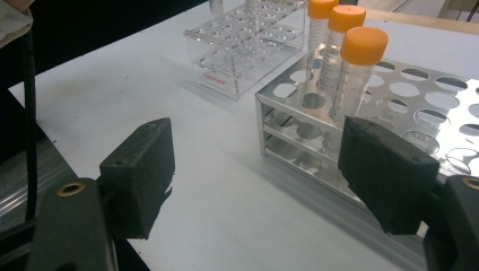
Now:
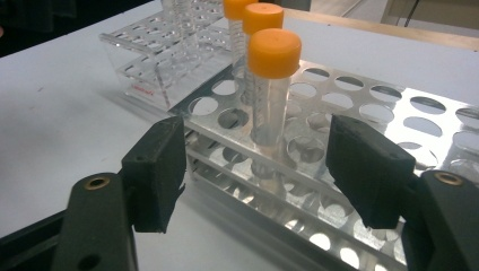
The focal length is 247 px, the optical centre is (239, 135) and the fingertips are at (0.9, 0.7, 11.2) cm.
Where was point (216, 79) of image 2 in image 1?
[292, 69]
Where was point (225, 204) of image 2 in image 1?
[291, 176]
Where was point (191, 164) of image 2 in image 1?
[264, 140]
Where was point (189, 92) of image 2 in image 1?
[254, 82]
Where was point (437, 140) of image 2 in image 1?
out of view
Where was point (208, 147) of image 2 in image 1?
[280, 125]
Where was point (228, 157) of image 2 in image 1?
[300, 134]
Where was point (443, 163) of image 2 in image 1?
out of view
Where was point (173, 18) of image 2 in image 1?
[242, 16]
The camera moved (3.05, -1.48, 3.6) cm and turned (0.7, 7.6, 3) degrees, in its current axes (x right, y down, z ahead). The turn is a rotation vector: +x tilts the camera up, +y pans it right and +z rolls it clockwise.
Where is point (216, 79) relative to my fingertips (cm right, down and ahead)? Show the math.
Same point in image 1: (292, 69)
Lens distortion: small
Corrected for the turn = (292, 69) rotated by (-0.7, -7.6, -3) degrees = (255, 72)
Disparity in x = 255 − 216 = 39 px
Pixels from centre = 255 − 239 = 16 px
Depth = (focal length × move right − pixels from centre × move ahead) ÷ disparity = (247 × 3.05 − 16 × 3.6) ÷ 39 = (753.35 − 57.6) ÷ 39 = 695.75 ÷ 39 = 17.8 cm
Right of the camera = (x − centre x) × depth ÷ focal length = (216 − 239) × 17.8 ÷ 247 = -1.7 cm
Down from the camera = (y − centre y) × depth ÷ focal length = (79 − 135) × 17.8 ÷ 247 = -4.0 cm
Offset = (right, down, depth) − fingertips = (-1.7, -4.0, 17.8) − (0.9, 0.7, 11.2) = (-2.6, -4.7, 6.6) cm
Between the fingers? no
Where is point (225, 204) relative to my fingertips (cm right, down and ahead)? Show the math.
Same point in image 1: (291, 176)
Lens distortion: small
Corrected for the turn = (291, 176) rotated by (-0.7, -7.6, -3) degrees = (260, 176)
Disparity in x = 260 − 225 = 35 px
Pixels from centre = 260 − 239 = 21 px
Depth = (focal length × move right − pixels from centre × move ahead) ÷ disparity = (247 × 3.05 − 21 × 3.6) ÷ 35 = (753.35 − 75.6) ÷ 35 = 677.75 ÷ 35 = 19.4 cm
Right of the camera = (x − centre x) × depth ÷ focal length = (225 − 239) × 19.4 ÷ 247 = -1.1 cm
Down from the camera = (y − centre y) × depth ÷ focal length = (204 − 135) × 19.4 ÷ 247 = 5.4 cm
Offset = (right, down, depth) − fingertips = (-1.1, 5.4, 19.4) − (0.9, 0.7, 11.2) = (-2.0, 4.7, 8.2) cm
Between the fingers? no
